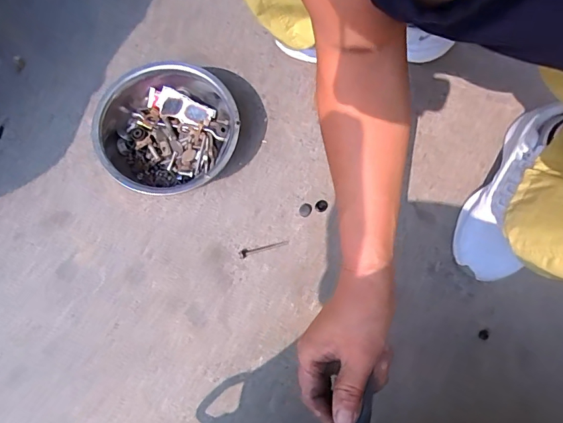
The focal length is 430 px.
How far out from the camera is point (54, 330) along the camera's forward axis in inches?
20.88

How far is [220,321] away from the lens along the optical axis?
0.554 meters

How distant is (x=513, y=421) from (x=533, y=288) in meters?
0.167

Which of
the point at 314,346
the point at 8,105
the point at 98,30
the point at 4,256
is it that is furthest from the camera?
the point at 98,30

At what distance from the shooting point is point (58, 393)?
20.06 inches

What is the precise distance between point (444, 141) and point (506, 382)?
326mm

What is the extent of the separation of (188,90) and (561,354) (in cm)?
59.5

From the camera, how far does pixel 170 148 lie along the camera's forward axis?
59.3 cm

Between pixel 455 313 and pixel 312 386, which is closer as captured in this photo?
pixel 312 386

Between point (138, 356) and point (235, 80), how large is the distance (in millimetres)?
421

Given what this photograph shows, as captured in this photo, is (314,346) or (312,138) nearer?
(314,346)

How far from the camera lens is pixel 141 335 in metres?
0.540

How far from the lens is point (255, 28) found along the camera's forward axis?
2.252 ft

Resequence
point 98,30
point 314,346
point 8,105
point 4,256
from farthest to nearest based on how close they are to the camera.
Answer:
1. point 98,30
2. point 8,105
3. point 4,256
4. point 314,346

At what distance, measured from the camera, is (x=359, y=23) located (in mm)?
364

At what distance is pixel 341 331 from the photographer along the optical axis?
14.18 inches

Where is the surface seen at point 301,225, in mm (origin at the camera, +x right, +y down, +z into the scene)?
(26, 19, 601)

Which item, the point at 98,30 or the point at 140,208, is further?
the point at 98,30

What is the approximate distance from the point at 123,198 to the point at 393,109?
38.3 centimetres

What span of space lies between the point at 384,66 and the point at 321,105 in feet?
0.215

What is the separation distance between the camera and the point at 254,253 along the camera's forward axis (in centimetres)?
58.5

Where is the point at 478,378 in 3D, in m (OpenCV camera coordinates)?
(0.239, 0.205, 0.560)

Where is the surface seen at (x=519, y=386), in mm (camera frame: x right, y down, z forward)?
(288, 213, 562)
